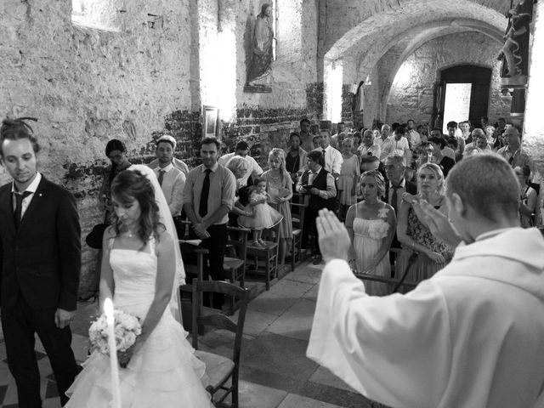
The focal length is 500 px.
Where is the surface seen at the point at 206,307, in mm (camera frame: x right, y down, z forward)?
(-657, 1030, 5027)

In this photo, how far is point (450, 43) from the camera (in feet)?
64.1

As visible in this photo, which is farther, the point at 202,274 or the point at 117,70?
the point at 117,70

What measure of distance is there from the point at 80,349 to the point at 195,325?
1.57 m

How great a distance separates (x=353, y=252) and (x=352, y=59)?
11400 millimetres

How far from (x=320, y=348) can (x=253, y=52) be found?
8.63 meters

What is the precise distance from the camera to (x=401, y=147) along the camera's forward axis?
1090 centimetres

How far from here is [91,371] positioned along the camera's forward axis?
2920mm

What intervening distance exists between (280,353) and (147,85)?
4.24 meters

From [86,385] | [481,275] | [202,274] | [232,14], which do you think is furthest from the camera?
[232,14]

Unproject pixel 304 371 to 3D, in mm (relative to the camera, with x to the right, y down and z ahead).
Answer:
(276, 1418, 4258)

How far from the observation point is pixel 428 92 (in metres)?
20.2

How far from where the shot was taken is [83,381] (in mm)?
2916

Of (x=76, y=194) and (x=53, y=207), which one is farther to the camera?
(x=76, y=194)

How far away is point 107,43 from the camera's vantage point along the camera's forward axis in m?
6.21

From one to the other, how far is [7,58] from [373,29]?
1053 cm

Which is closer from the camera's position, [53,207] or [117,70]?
[53,207]

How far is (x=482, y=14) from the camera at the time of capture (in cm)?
1302

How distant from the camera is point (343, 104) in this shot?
14594 mm

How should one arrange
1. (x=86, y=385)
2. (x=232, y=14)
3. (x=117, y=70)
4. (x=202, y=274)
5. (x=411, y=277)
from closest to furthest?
(x=86, y=385), (x=411, y=277), (x=202, y=274), (x=117, y=70), (x=232, y=14)

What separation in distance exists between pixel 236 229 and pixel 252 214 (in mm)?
487

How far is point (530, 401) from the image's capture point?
170 centimetres

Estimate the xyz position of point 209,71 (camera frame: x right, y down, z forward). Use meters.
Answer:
(-1.05, -2.22, 8.45)
